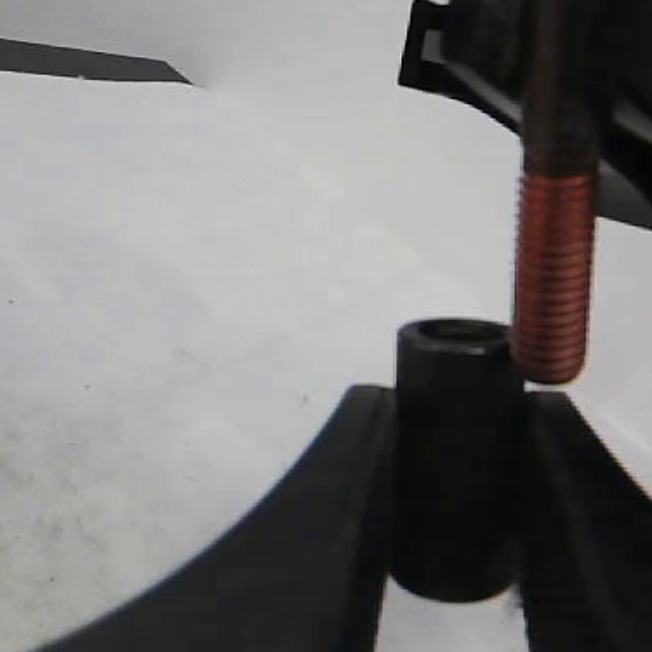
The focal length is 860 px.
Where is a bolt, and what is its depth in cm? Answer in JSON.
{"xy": [553, 265], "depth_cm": 9.9}
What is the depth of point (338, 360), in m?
0.550
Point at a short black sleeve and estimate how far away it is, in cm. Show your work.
Pixel: (454, 480)
Endpoints: (457, 602), (460, 319)
Span in the image = sqrt((460 - 457)^2 + (602 - 319)^2) = 283 px
Physical span: about 3.5 cm
Distance from the camera = focal length * physical span / span in the image = 860 * 3.5 / 283 = 10.6 cm
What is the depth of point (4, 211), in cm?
48.4
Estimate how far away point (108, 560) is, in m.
0.328
